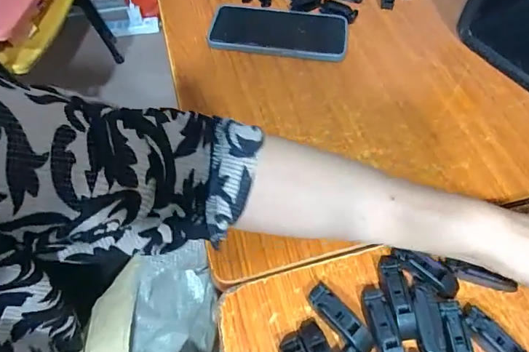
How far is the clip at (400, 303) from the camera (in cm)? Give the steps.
Edge pixels: (383, 256), (415, 339)
Physical size ~ 6.9 cm
Size in pixels = sqrt((415 - 383)**2 + (339 - 256)**2) = 89 px
Focal length ~ 410 px
Depth = focal length * physical size / size in pixels = 410 * 6.9 / 89 = 31.8 cm
